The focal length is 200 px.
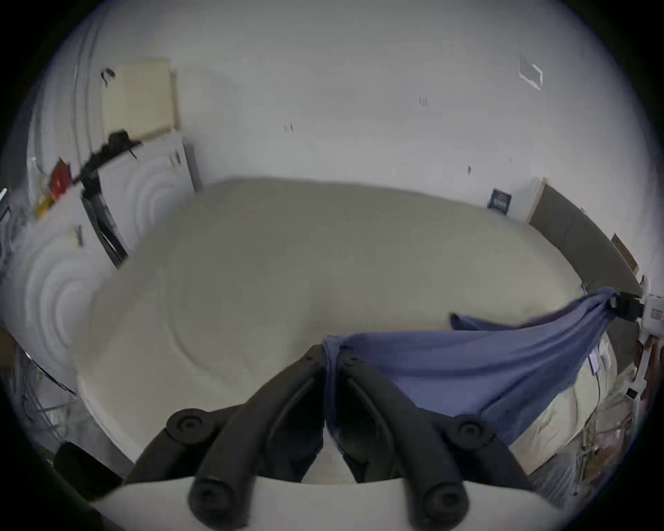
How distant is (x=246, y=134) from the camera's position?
82.0 cm

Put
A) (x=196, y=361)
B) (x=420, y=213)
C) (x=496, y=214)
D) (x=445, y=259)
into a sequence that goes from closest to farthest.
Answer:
(x=196, y=361)
(x=445, y=259)
(x=420, y=213)
(x=496, y=214)

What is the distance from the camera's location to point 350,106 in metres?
0.71

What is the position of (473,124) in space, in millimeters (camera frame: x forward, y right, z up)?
(653, 717, 723)

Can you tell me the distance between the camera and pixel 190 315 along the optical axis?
1.111 ft

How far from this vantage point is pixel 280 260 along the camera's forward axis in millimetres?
471

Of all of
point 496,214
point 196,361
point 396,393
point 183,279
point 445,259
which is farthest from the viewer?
point 496,214

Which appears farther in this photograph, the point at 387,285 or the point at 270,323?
the point at 387,285

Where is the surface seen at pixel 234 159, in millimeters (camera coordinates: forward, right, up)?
(908, -552, 603)

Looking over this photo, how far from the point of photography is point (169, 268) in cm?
43.3

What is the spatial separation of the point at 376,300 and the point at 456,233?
0.48 metres

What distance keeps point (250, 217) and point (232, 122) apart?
0.66 m

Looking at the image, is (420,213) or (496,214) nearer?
(420,213)

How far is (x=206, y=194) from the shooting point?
0.81m

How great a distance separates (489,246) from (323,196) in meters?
0.70

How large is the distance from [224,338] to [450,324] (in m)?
0.45

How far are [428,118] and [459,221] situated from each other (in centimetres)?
52.6

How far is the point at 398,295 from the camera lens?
404mm

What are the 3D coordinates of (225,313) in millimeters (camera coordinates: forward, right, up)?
(353, -217, -96)

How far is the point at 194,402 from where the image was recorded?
219 millimetres

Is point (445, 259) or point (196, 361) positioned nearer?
point (196, 361)

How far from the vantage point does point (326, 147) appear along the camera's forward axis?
85.6cm

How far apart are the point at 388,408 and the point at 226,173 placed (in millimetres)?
1267
